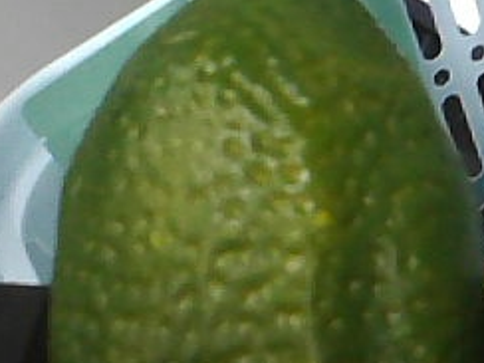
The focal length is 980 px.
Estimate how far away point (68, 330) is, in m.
0.111
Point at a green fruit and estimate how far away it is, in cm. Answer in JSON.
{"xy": [266, 322], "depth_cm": 10.2}
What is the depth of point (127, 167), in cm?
11.3
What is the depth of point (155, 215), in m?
0.108
